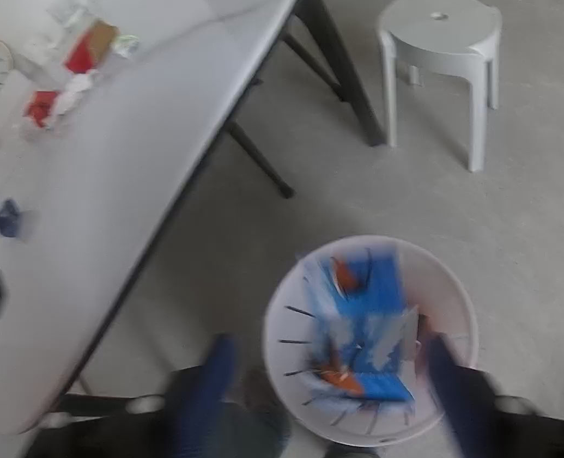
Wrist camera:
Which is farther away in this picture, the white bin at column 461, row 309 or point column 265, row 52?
the white bin at column 461, row 309
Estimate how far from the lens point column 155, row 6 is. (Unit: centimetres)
about 43.4 centimetres
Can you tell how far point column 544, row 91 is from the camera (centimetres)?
about 85.4 centimetres
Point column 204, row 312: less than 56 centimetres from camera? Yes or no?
no
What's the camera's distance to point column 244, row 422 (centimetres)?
about 68.8 centimetres
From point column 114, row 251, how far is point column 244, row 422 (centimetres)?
about 61.6 centimetres
